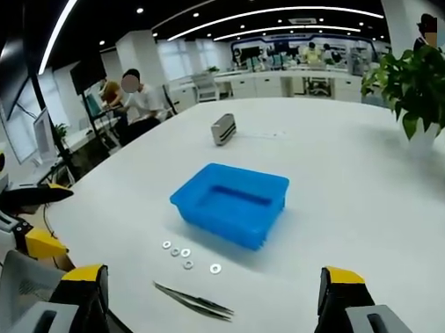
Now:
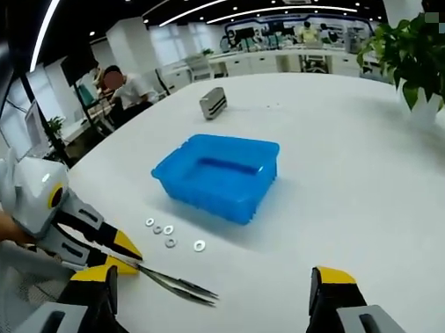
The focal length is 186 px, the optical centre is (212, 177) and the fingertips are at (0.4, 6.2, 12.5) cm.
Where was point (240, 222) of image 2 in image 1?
[251, 248]
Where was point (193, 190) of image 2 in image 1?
[209, 217]
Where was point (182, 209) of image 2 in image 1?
[198, 234]
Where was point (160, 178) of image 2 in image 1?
[177, 204]
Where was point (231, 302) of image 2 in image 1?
[246, 318]
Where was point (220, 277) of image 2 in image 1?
[235, 297]
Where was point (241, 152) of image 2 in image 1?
[254, 184]
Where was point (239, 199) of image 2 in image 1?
[253, 229]
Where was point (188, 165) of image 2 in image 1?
[203, 192]
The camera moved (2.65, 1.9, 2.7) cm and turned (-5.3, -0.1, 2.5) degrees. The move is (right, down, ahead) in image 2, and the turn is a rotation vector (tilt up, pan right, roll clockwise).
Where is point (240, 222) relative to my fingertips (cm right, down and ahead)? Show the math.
Match in image 1: (251, 248)
Lens distortion: too large to triangulate
Depth ≈ 22.6 cm
Right of the camera ≈ 3.5 cm
Down from the camera ≈ 5.7 cm
From the fingertips = (right, down, depth) − fingertips = (3.5, 5.7, 22.6) − (0.4, 6.2, 12.5) = (3.1, -0.5, 10.1) cm
Would closing now pinch that exact spot? no
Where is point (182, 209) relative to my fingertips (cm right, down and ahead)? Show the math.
Match in image 1: (198, 234)
Lens distortion: small
Without the rotation = (198, 234) rotated by (5.3, 0.1, -2.5) degrees = (201, 216)
Disparity in x = 201 − 182 = 19 px
Pixels from centre = 201 − 212 = -11 px
Depth = (focal length × move right − pixels from centre × move ahead) ÷ disparity = (186 × 2.65 − (-11) × 2.7) ÷ 19 = (492.9 − (-29.7)) ÷ 19 = 522.6 ÷ 19 = 27.5 cm
Right of the camera ≈ -4.6 cm
Down from the camera ≈ 4.9 cm
From the fingertips = (right, down, depth) − fingertips = (-4.6, 4.9, 27.5) − (0.4, 6.2, 12.5) = (-5.0, -1.3, 15.0) cm
Would closing now pinch that exact spot? no
